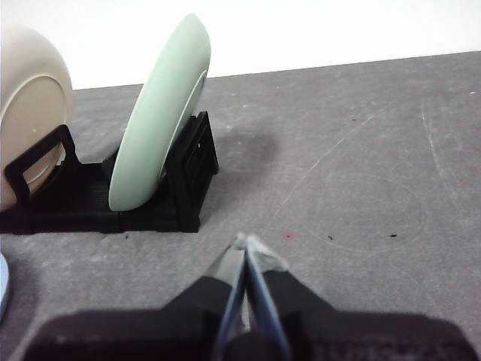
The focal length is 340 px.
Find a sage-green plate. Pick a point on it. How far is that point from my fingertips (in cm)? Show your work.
Where the fingertips would meet: pixel (246, 244), depth: about 13.4 cm
Sage-green plate: pixel (167, 101), depth: about 24.9 cm
Forward = object depth - fingertip depth = 24.9 - 13.4 = 11.5 cm
Right of the fingertips: about -5.7 cm
Down from the fingertips: about -8.3 cm
Distance = sqrt(forward^2 + right^2 + down^2) = sqrt(11.5^2 + (-5.7)^2 + (-8.3)^2) = 15.3 cm
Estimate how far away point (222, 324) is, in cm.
7.8
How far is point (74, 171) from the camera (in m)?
0.432
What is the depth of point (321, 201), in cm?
34.7
